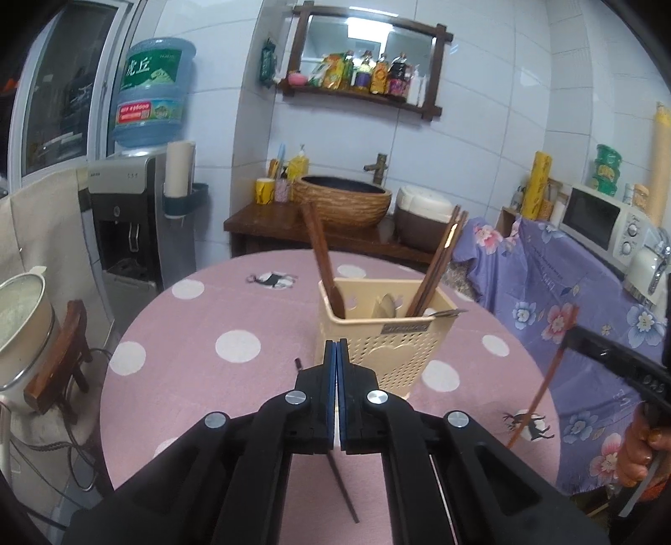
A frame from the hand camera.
Checking: how far is point [383, 198] from the thin dark stick at [343, 489]? Tell me briefly.
=> About 84.9 cm apart.
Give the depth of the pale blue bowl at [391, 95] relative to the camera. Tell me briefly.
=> I don't see a pale blue bowl.
